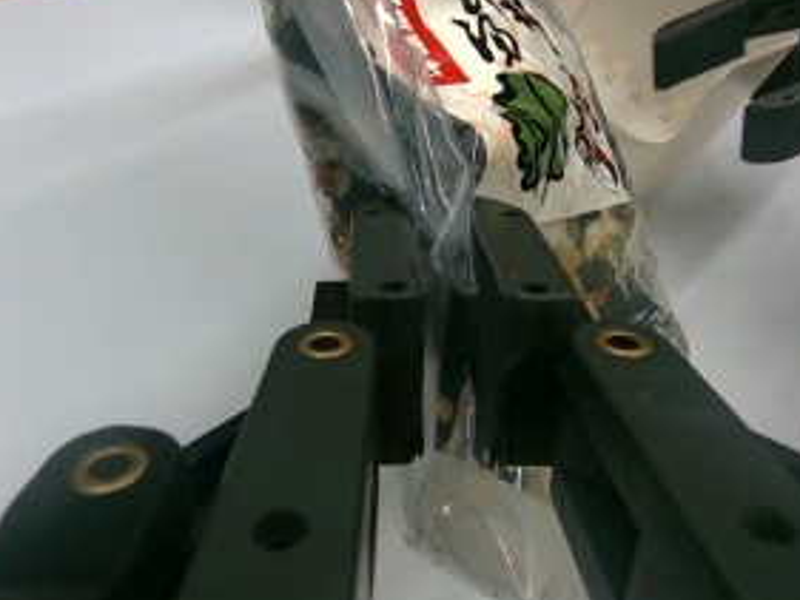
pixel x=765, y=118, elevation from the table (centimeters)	12.8
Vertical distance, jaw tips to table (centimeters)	14.0
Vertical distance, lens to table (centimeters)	21.6
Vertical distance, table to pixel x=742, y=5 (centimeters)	13.4
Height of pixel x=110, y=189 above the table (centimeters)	0.0
